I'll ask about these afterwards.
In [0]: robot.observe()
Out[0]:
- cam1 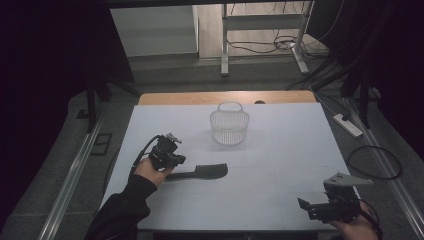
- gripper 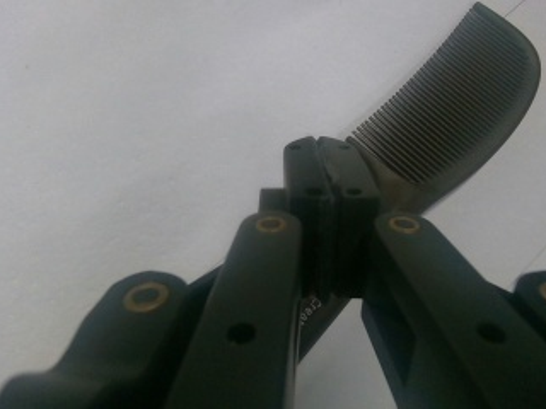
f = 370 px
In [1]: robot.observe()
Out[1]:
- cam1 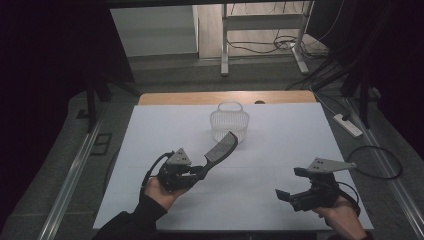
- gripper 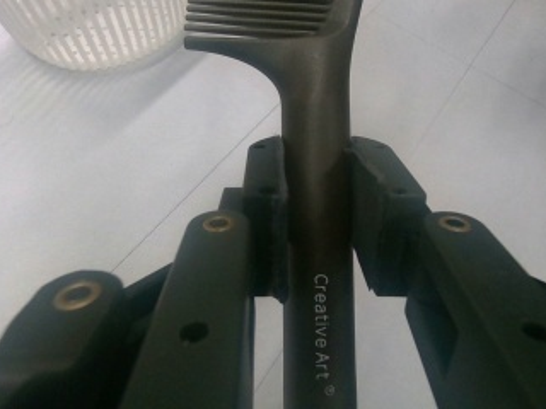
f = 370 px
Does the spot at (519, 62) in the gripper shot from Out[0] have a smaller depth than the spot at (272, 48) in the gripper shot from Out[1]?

No.

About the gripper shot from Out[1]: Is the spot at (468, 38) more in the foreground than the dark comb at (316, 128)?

No.

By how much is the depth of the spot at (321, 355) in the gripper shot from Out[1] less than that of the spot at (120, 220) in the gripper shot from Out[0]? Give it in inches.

2.5 in.

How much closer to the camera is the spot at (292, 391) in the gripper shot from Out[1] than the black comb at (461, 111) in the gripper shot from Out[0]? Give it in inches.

2.7 in.

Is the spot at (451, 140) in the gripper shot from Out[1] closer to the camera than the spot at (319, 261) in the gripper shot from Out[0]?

No.

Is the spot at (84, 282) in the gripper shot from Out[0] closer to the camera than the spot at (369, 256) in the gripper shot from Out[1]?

No.

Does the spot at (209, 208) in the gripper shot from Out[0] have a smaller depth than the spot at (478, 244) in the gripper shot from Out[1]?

No.

